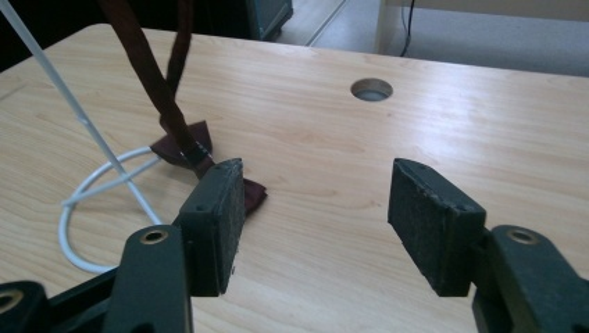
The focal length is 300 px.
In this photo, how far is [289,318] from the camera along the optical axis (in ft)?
0.651

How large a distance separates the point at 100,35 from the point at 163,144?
40.4 centimetres

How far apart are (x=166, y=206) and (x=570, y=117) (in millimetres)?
402

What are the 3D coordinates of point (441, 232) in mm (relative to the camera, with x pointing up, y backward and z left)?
(-16, -72, -35)

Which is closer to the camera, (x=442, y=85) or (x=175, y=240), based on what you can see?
(x=175, y=240)

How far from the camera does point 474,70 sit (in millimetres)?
369

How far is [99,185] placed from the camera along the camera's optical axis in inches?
11.41

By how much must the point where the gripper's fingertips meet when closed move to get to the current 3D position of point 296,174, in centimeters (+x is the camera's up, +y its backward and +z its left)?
(-0.1, -16.8, 0.6)

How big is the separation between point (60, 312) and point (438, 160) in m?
0.285

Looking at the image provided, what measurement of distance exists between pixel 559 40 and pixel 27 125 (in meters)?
2.274

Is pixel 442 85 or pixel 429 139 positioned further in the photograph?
pixel 442 85

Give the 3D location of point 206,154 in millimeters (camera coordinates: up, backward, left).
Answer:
(9, -246, 71)

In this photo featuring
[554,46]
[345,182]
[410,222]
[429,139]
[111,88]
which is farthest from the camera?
[554,46]

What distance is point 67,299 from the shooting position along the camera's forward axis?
0.061 metres

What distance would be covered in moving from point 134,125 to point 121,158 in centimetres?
5.6

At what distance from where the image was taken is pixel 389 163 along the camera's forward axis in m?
0.280

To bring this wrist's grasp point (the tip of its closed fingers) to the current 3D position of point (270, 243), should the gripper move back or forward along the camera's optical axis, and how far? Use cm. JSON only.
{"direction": "forward", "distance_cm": 12.3}

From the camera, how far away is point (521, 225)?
228mm

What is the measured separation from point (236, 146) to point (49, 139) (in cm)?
22.5

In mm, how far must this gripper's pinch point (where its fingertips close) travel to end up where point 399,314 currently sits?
135

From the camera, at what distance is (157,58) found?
1.497 ft

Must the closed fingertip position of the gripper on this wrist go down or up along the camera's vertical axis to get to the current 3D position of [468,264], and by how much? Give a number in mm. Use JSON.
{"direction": "down", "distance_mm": 17}

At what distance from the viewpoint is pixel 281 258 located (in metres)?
0.227

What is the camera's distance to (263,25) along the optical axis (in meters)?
1.687

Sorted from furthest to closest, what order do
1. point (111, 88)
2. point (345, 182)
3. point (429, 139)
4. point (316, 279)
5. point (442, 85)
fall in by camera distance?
point (111, 88) → point (442, 85) → point (429, 139) → point (345, 182) → point (316, 279)

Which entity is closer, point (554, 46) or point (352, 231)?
point (352, 231)

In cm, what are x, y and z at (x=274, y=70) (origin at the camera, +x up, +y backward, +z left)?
(13.0, -40.7, 2.6)
